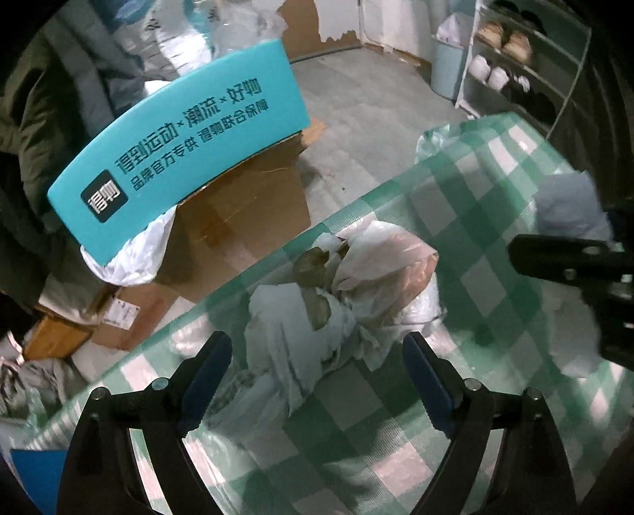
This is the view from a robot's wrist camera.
Could you tell me how far apart pixel (517, 285) and pixel (421, 78) really are?
a) 49.6 in
b) 23.5 in
c) 11.1 in
Answer:
a
Depth to pixel (339, 332), please.
a) 1.9 in
b) 17.0 in
c) 4.0 in
d) 8.2 in
Answer:
c
How far into the scene is pixel (517, 285), counting from the camera?
a) 2.5 in
b) 5.5 in
Answer:
b
depth from camera for pixel (230, 354)
a) 6.2 in
b) 3.9 in
c) 2.5 in
Answer:
b
is the camera less than 2.9 in away from pixel (479, 277)
a) No
b) Yes
Answer:
a
Which of these is closer to the viewer: pixel (431, 249) or pixel (236, 75)?
a) pixel (236, 75)
b) pixel (431, 249)
Answer:
b
